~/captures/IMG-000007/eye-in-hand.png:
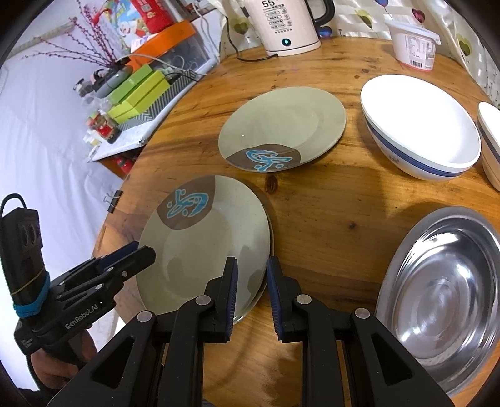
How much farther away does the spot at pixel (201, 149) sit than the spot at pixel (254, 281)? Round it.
It's 13 cm farther away.
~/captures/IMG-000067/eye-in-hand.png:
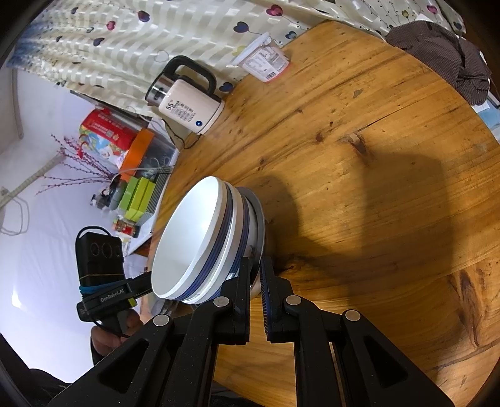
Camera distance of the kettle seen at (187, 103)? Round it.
Depth: 48 cm.
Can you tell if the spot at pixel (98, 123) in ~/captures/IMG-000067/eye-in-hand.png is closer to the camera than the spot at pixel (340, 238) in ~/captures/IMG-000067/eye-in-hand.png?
no
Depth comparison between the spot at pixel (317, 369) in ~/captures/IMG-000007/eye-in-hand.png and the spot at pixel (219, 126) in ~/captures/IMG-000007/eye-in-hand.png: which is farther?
The spot at pixel (219, 126) in ~/captures/IMG-000007/eye-in-hand.png sits farther back.
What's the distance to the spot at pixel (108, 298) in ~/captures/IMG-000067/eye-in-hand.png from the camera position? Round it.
The spot at pixel (108, 298) in ~/captures/IMG-000067/eye-in-hand.png sits about 15 cm away.
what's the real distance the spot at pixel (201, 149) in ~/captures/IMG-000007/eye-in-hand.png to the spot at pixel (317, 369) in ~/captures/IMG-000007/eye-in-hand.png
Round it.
Straight line: 27 cm.
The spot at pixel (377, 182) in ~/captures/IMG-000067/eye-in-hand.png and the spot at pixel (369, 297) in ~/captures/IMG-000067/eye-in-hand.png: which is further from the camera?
the spot at pixel (377, 182) in ~/captures/IMG-000067/eye-in-hand.png
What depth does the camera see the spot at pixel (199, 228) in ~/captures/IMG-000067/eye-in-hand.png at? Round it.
It's roughly 18 cm from the lens.
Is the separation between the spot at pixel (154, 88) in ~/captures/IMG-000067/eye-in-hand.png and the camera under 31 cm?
no
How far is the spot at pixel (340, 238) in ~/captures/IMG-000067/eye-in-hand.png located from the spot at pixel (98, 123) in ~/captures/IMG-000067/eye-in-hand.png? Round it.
It comes to 102 cm.
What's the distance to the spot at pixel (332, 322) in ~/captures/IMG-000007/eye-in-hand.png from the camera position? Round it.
Roughly 6 cm.
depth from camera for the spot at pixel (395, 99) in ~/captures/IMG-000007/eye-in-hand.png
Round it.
Somewhere near 10 cm.
